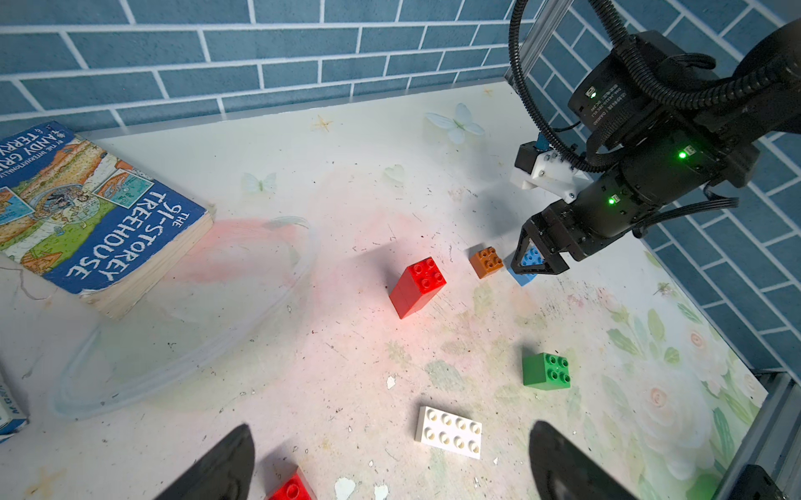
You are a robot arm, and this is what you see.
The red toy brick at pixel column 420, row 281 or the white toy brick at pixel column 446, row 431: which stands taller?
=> the red toy brick
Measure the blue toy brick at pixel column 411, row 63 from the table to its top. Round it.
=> 4 centimeters
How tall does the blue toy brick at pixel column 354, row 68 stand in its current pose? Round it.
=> 4 centimeters
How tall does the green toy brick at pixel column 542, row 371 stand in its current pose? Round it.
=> 4 centimeters
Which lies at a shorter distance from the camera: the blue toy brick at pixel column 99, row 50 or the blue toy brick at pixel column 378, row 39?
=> the blue toy brick at pixel column 99, row 50
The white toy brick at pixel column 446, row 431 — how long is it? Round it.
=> 7 centimeters
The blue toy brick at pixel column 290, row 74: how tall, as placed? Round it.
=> 4 centimeters
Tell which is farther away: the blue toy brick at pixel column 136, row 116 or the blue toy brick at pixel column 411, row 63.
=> the blue toy brick at pixel column 411, row 63
